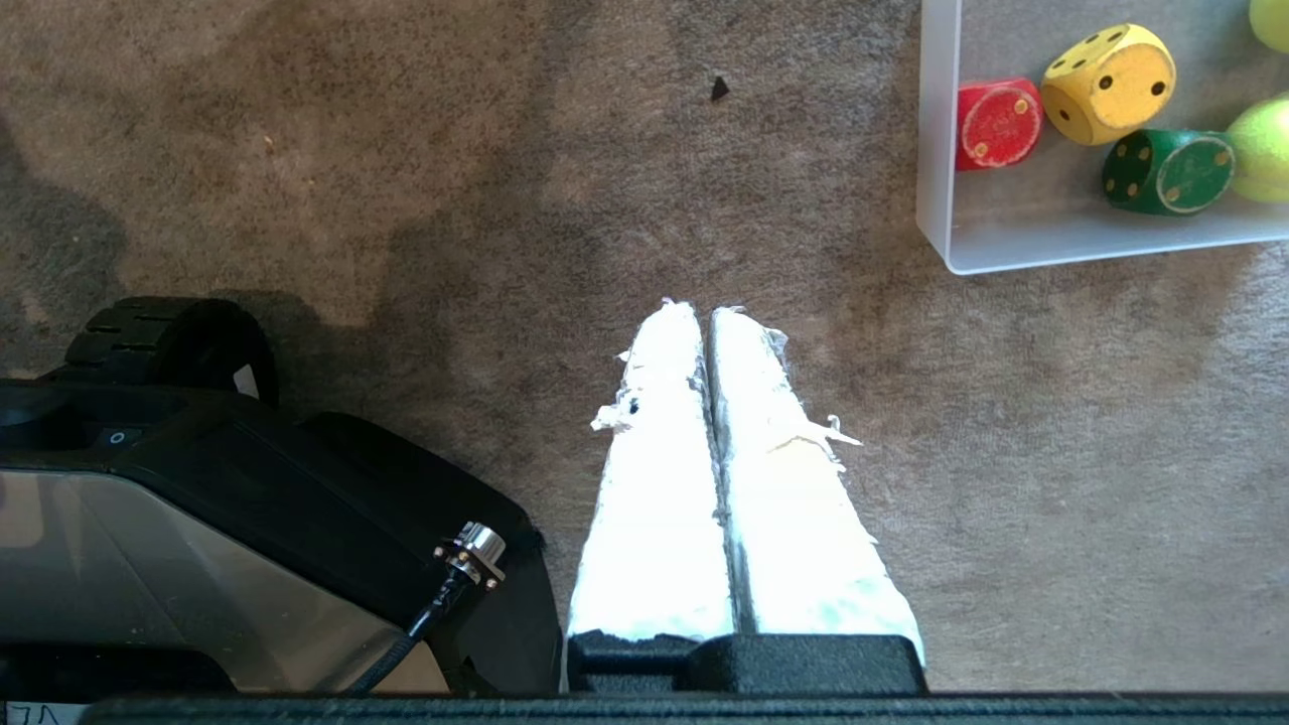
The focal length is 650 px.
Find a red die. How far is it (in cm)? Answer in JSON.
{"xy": [998, 122], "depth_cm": 36.9}
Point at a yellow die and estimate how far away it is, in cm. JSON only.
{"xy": [1107, 82], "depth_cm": 36.3}
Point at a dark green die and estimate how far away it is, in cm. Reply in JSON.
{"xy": [1167, 170], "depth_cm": 37.7}
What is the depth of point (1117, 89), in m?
0.36
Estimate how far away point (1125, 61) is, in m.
0.36
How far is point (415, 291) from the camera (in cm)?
47.4
